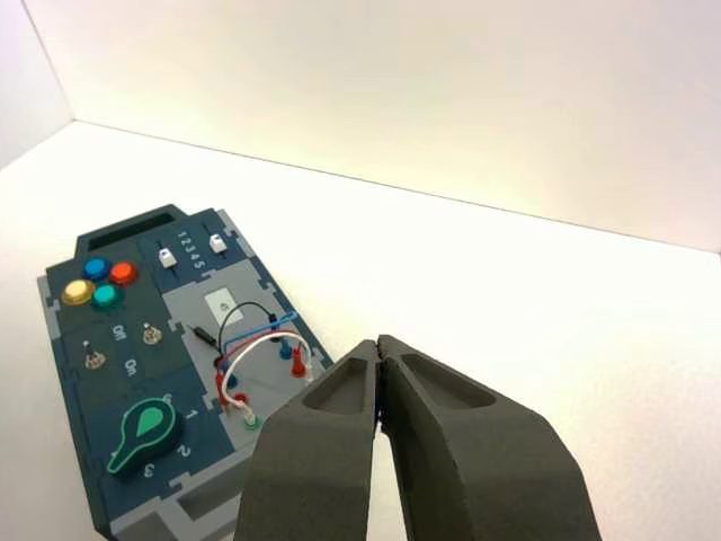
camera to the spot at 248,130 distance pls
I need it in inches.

About 30.8 in

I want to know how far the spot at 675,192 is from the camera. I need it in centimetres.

About 63.6 cm

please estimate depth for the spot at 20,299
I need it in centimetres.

About 59.9 cm

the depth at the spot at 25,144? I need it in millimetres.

About 824 mm

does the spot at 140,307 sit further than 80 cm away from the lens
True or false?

False

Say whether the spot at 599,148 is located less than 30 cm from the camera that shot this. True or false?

False

